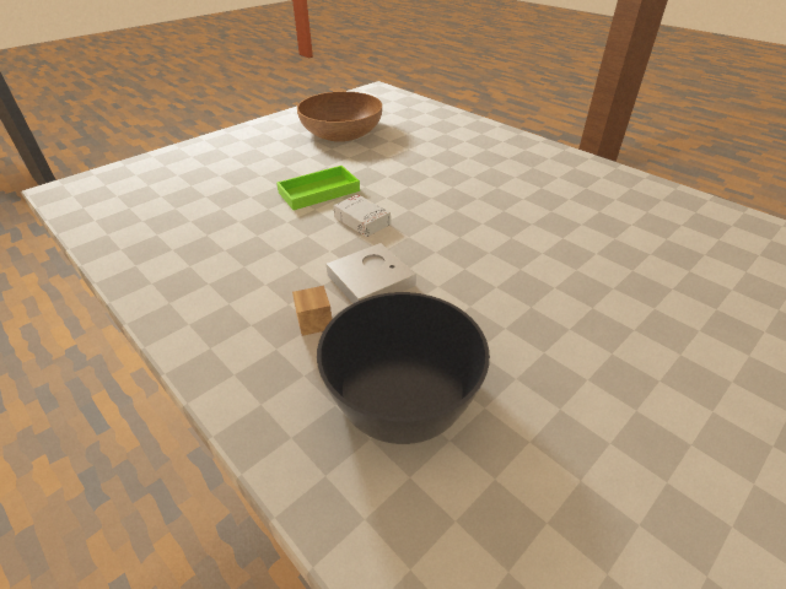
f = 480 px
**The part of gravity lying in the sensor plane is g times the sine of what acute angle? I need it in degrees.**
49

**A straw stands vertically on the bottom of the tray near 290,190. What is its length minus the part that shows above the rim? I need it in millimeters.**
15

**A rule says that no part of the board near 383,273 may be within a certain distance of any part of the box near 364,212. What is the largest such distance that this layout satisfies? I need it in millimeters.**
42

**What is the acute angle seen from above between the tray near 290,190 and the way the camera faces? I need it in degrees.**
59

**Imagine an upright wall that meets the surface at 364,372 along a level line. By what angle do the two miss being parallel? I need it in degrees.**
90

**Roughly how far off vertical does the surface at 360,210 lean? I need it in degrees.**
90

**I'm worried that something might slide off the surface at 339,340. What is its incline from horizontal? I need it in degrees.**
75

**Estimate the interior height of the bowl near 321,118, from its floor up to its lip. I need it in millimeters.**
43

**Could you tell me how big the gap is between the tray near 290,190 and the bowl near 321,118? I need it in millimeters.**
96

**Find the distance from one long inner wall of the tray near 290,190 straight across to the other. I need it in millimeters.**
54

